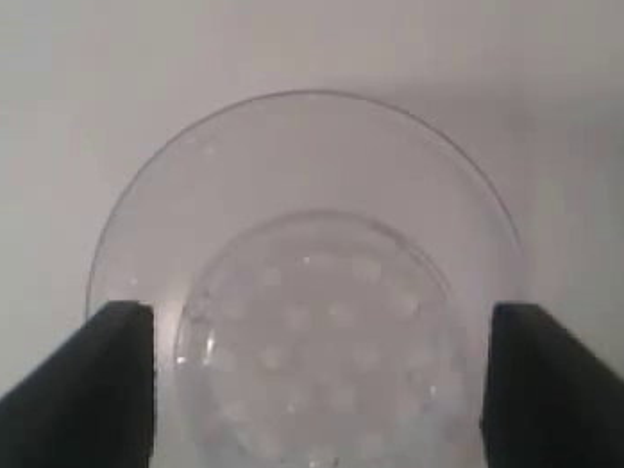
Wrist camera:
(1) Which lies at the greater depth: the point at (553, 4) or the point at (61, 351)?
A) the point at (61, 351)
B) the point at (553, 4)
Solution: B) the point at (553, 4)
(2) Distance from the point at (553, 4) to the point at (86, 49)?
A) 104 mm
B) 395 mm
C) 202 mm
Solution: A) 104 mm
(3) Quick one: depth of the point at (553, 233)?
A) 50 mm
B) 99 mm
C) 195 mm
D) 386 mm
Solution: C) 195 mm
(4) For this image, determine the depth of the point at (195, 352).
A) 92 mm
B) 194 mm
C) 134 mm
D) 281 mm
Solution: B) 194 mm
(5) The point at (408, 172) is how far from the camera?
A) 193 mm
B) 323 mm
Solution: A) 193 mm
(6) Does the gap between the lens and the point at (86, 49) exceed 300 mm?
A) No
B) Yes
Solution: A) No
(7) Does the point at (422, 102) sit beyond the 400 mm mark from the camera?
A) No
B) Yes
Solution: A) No
